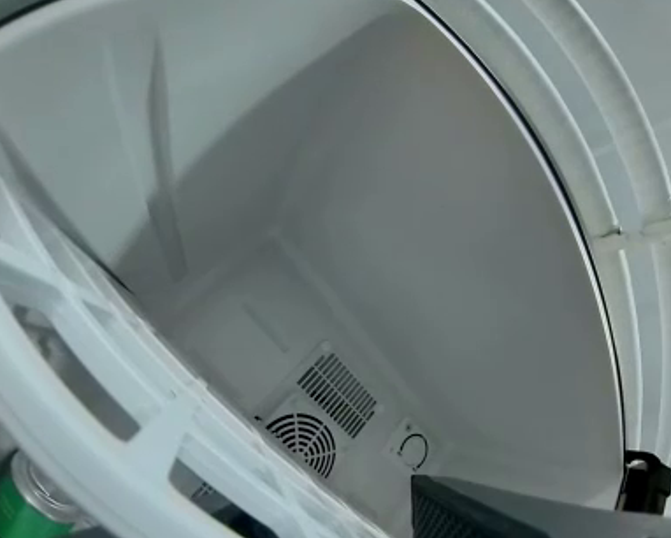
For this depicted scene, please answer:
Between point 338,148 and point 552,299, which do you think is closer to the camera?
point 552,299

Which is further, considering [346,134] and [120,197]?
[346,134]

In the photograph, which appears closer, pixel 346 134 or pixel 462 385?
pixel 346 134

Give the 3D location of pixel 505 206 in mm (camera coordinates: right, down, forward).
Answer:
(79, -33, 117)

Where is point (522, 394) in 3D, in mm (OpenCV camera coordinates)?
(143, 87, 158)

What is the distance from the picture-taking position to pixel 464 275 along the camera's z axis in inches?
5.94

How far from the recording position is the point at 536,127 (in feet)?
0.332

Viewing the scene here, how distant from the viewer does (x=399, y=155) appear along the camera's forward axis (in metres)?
0.137

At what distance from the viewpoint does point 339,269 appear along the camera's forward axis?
230 mm

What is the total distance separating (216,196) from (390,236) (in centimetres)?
10.5

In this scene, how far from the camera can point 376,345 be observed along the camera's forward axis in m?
0.259

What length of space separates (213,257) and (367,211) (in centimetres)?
12.1

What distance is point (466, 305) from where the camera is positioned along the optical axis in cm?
16.0

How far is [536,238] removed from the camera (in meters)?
0.113

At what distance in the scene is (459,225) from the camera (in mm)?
138

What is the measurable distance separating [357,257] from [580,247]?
14.3 cm

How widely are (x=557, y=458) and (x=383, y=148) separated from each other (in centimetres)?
27.9
